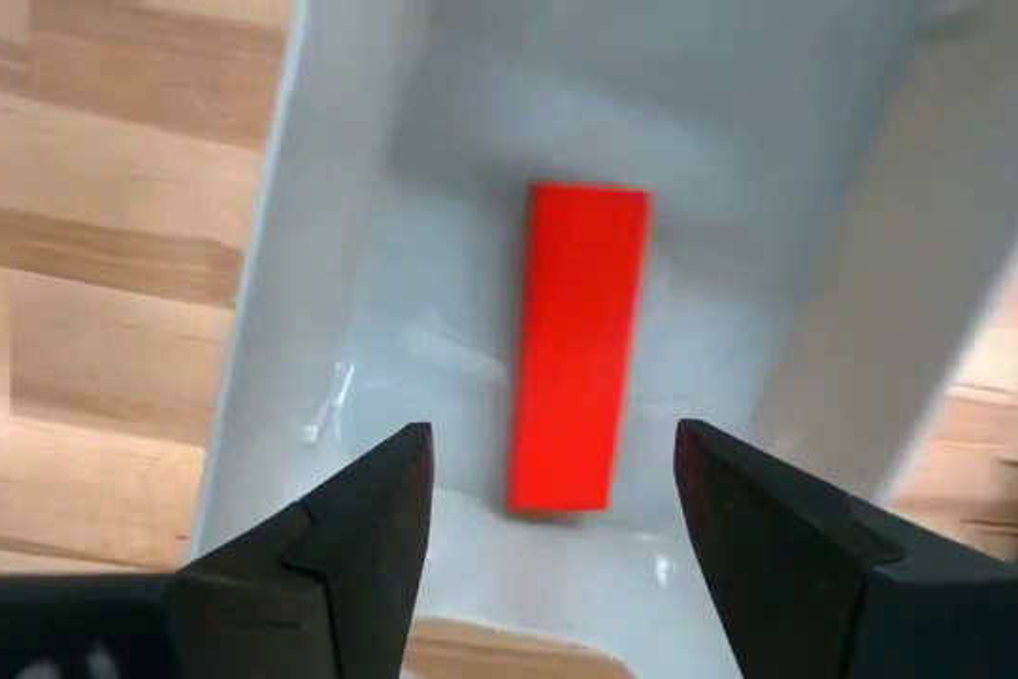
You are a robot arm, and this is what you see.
If you measured the red block with a tape, what would you get along its longest side?
(A) 183 millimeters
(B) 49 millimeters
(C) 94 millimeters
(D) 25 millimeters
(C)
To grasp the red block, what opening width is needed?
(A) 88 millimeters
(B) 52 millimeters
(C) 18 millimeters
(D) 31 millimeters
(D)
Find the distance between the red block and the camera.
(A) 71 millimeters
(B) 165 millimeters
(C) 108 millimeters
(B)
